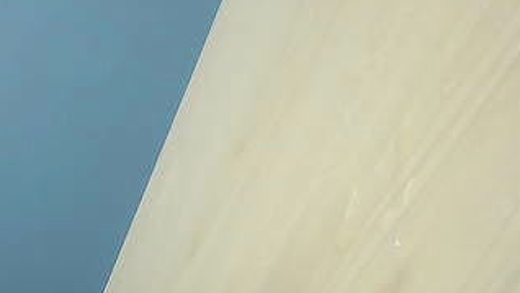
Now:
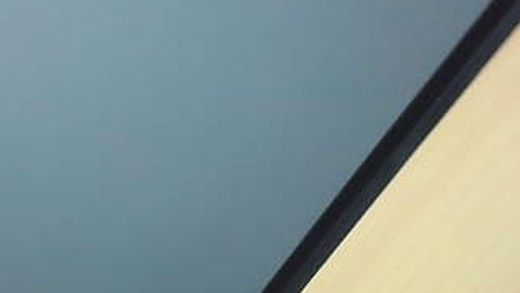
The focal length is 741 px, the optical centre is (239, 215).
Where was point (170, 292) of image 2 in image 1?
out of view
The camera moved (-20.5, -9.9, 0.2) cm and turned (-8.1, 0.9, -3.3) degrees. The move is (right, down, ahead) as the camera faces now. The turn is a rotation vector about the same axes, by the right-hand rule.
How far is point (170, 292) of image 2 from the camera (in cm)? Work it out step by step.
Match in image 1: out of view, so can't triangulate
Estimated depth ~ 222.9 cm
